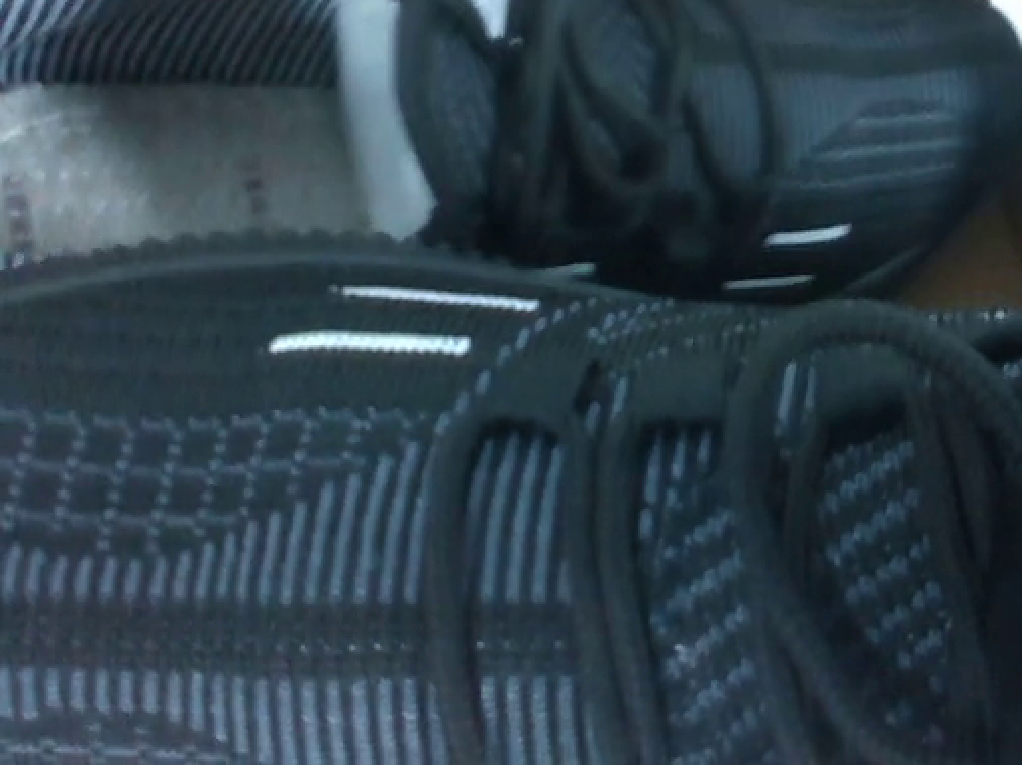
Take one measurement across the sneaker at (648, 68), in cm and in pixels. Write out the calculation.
Physical size ≈ 16.2 cm
Opposite edges: (340, 3), (1018, 147)
Size in the image = √((1018 - 340)² + (147 - 3)²) = 693 px
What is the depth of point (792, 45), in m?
0.257
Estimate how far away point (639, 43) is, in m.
0.235
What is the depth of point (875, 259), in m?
0.287
